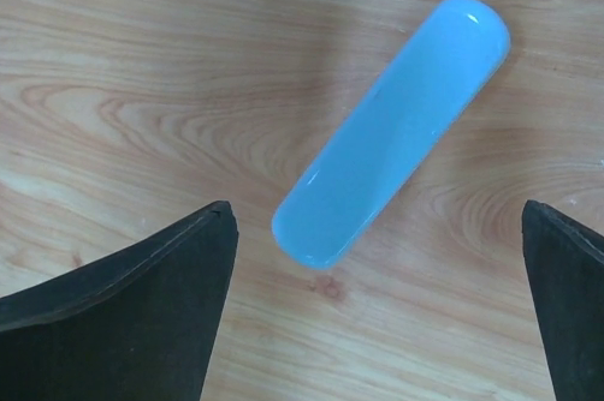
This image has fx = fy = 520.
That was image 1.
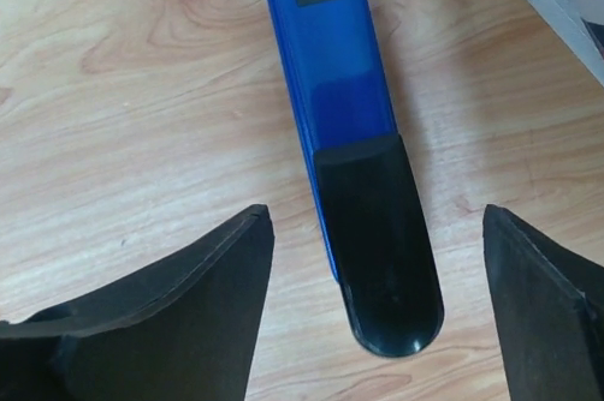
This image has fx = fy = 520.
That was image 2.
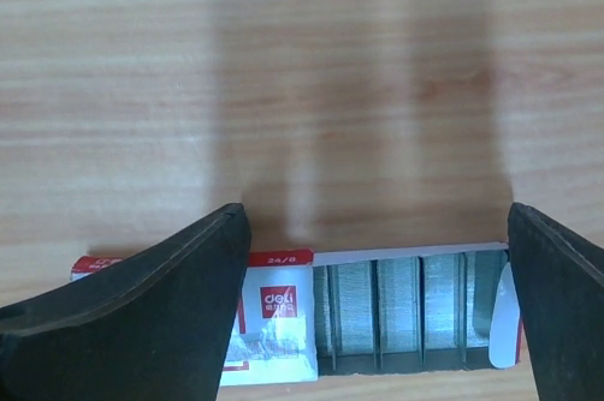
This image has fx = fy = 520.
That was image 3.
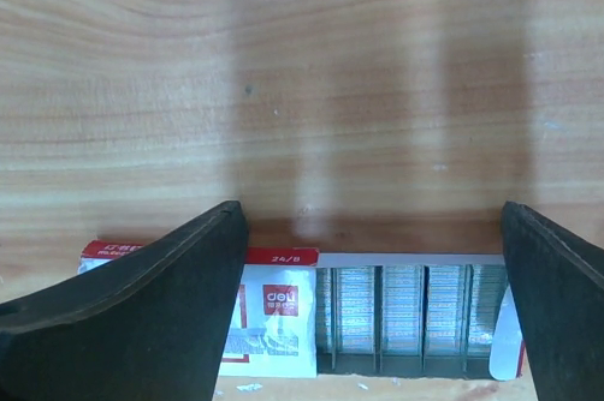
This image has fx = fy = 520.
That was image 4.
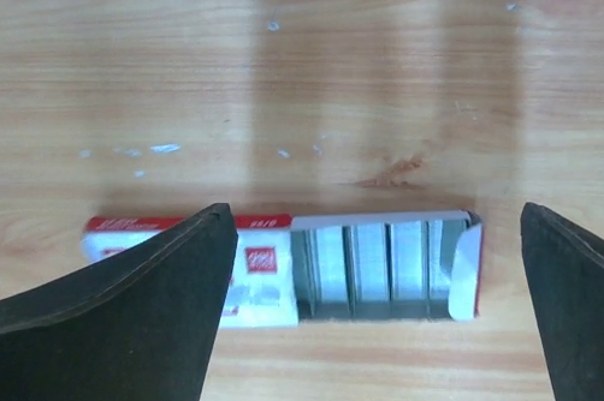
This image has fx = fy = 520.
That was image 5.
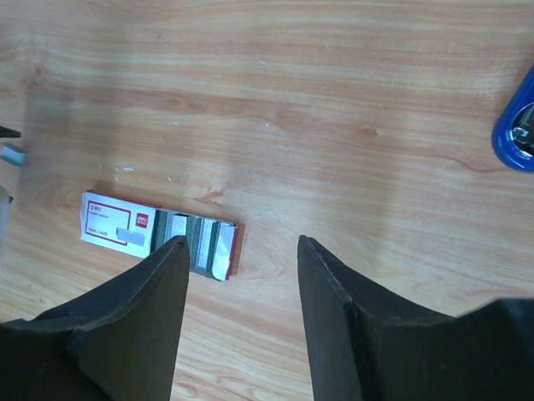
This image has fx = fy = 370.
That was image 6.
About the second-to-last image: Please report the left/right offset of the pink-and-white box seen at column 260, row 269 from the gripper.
Left: 33 mm.
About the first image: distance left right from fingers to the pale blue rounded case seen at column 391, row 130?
Right: 10 mm.
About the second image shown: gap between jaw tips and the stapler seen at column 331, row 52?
About 48 mm.
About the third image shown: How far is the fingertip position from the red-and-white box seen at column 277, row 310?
About 35 mm.
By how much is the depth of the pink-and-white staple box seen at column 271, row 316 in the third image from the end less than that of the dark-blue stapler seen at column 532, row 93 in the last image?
31 mm.
